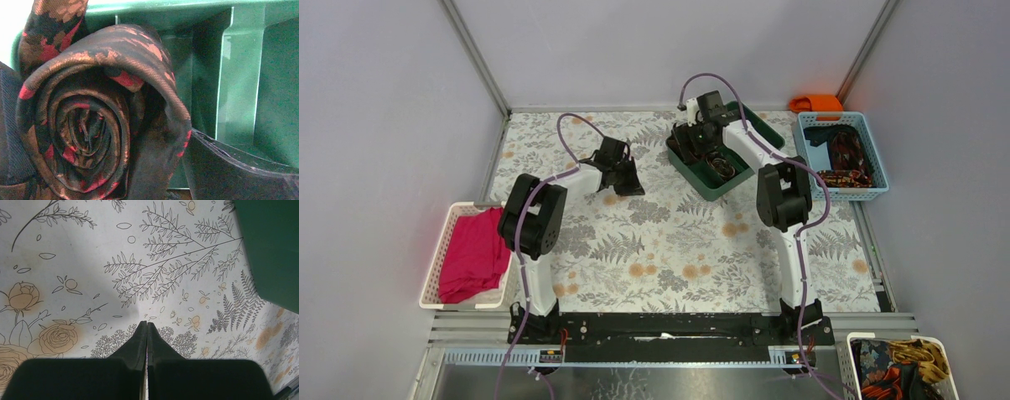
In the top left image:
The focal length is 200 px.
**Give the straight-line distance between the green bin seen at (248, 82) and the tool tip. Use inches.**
roughly 5 inches

